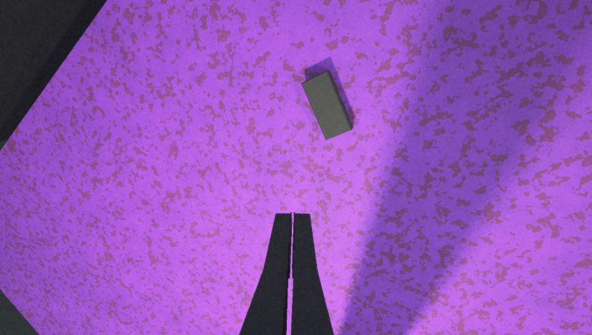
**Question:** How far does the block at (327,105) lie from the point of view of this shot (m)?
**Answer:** 0.36 metres

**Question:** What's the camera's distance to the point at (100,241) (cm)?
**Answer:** 60 centimetres

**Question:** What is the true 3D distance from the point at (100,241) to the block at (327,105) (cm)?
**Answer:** 55 centimetres

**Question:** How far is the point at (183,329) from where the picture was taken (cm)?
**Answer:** 61 centimetres

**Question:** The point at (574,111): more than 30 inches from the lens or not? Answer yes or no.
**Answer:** No

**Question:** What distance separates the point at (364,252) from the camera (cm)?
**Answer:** 43 centimetres

